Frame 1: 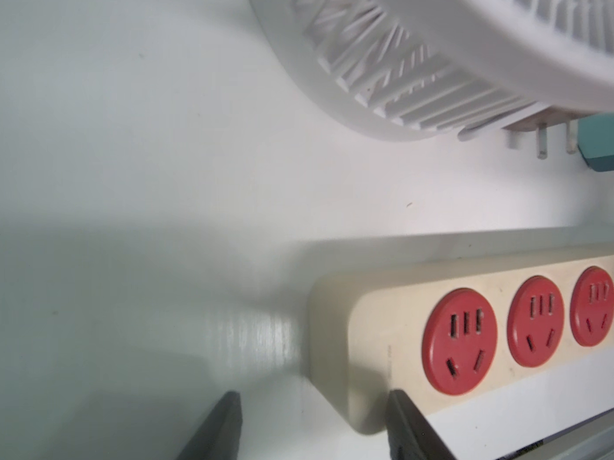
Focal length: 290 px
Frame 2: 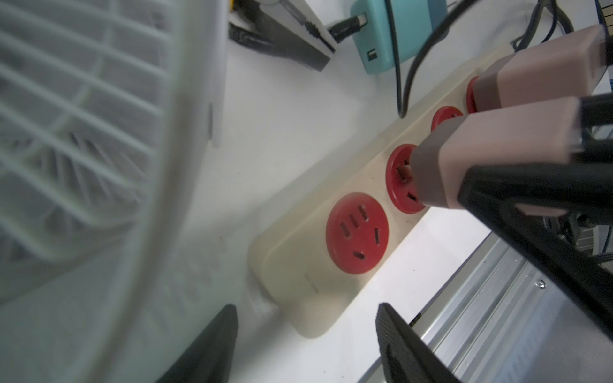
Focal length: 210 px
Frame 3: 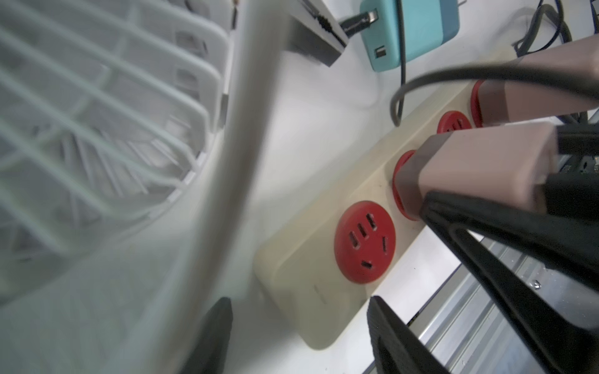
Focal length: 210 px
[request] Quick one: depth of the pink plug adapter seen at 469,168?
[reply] 80 mm.
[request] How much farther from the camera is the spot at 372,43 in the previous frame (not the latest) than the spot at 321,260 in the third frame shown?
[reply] 31 mm.
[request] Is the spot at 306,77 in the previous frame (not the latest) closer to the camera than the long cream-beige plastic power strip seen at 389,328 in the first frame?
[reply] No.
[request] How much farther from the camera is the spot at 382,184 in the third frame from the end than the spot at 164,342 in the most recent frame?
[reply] 34 mm.
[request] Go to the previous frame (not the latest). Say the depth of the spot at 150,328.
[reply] 95 mm.
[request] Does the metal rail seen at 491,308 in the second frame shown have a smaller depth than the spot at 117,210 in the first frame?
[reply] No.
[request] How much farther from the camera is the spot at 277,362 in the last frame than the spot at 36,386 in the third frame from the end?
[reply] 29 mm.
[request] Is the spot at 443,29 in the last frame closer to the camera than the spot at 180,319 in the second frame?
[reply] No.
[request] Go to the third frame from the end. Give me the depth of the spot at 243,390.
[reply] 108 mm.
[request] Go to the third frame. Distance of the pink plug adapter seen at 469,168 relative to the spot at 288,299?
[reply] 87 mm.
